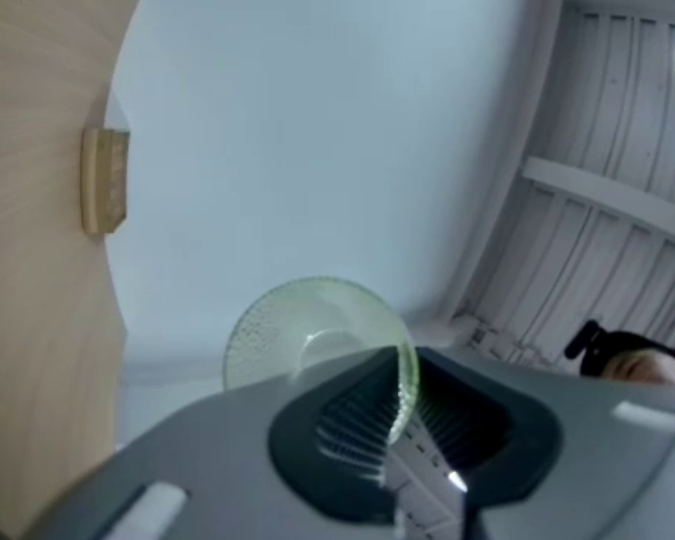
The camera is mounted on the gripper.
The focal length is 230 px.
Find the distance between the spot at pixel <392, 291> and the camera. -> About 1180 mm from the camera.
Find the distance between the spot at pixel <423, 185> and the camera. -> About 898 mm from the camera.
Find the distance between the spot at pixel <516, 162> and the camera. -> About 943 mm from the camera.
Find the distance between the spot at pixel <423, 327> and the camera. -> About 1469 mm from the camera.
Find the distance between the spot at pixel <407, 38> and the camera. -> About 517 mm from the camera.
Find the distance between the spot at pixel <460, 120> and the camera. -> About 785 mm from the camera.
